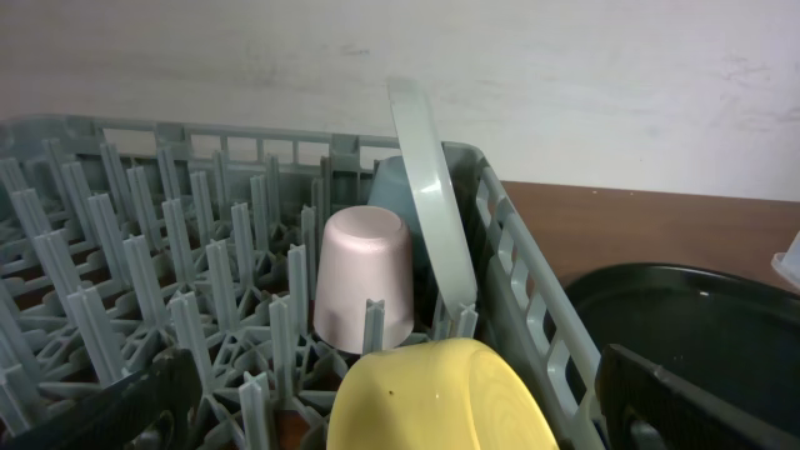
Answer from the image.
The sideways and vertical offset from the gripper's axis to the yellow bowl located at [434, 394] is 1.3cm right and 5.0cm down.
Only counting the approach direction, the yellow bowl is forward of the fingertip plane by 3.7cm.
